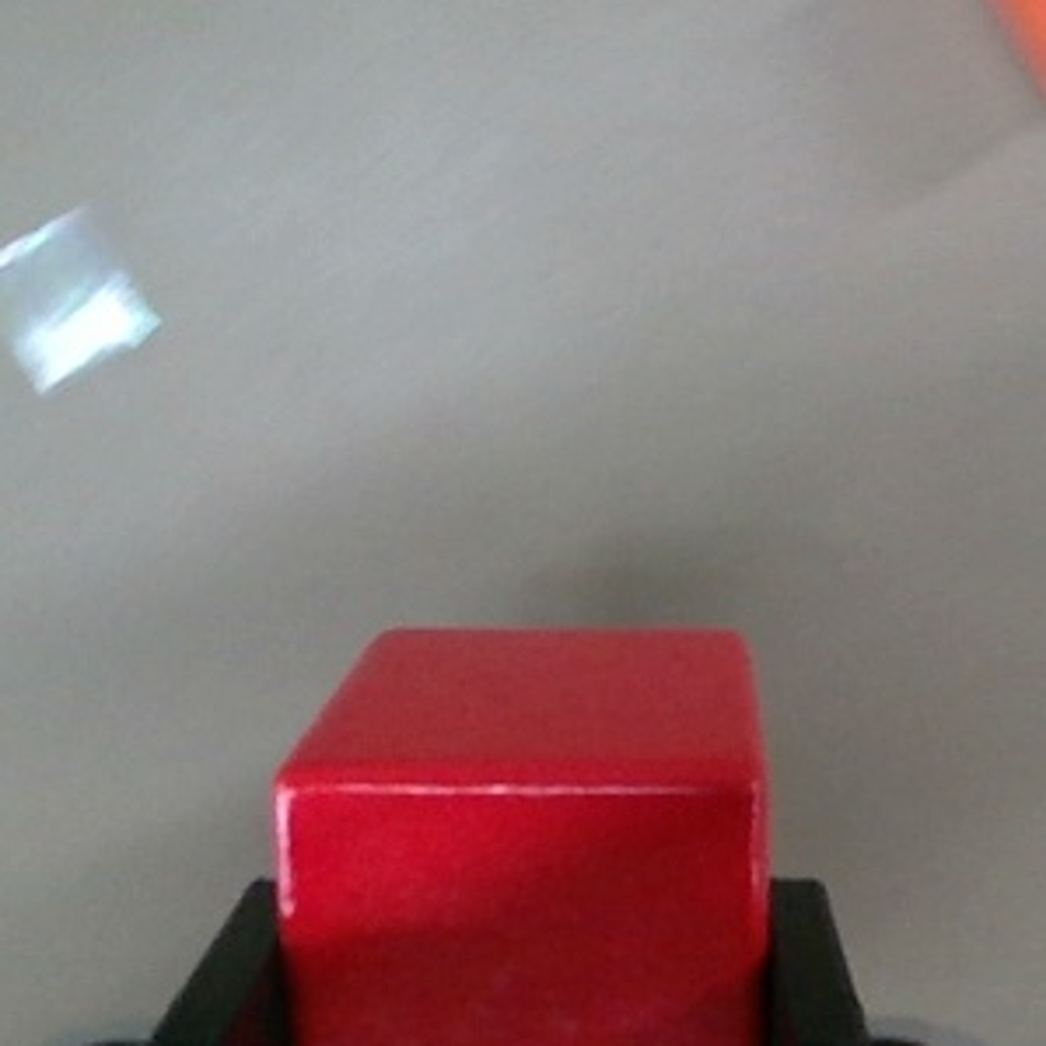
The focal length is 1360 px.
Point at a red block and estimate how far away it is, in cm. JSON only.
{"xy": [523, 816], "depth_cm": 13.6}
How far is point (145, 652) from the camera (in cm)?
29.5
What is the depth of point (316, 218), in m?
0.291
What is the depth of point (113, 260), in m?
0.288
